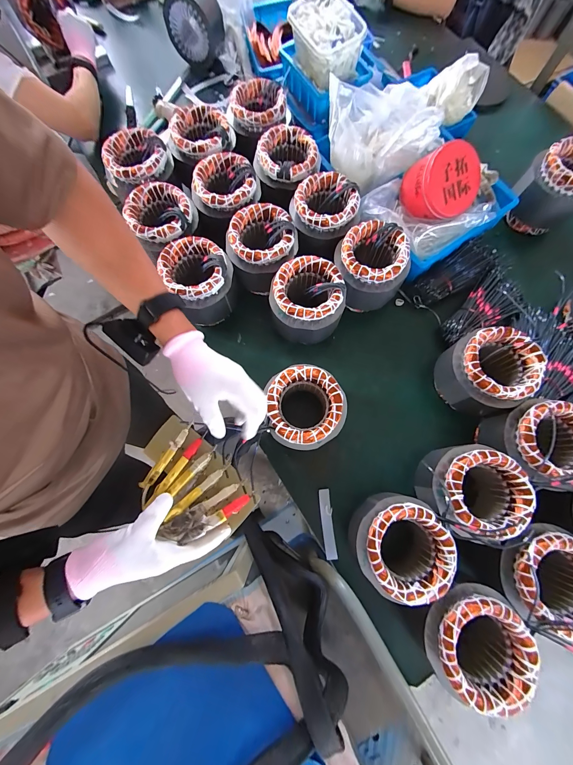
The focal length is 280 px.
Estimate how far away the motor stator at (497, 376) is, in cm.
53.9
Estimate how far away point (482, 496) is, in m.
0.431
